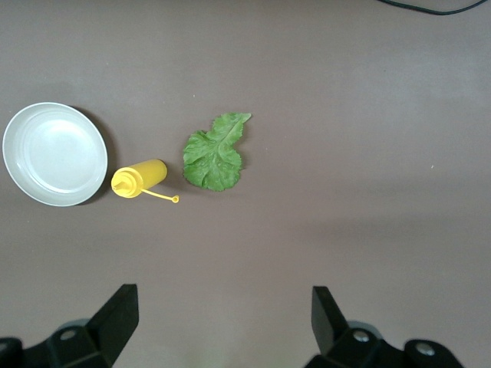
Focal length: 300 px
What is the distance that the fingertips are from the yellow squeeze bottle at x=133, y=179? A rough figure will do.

about 33 cm

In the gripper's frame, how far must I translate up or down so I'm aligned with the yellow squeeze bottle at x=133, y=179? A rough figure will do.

up: 4 cm

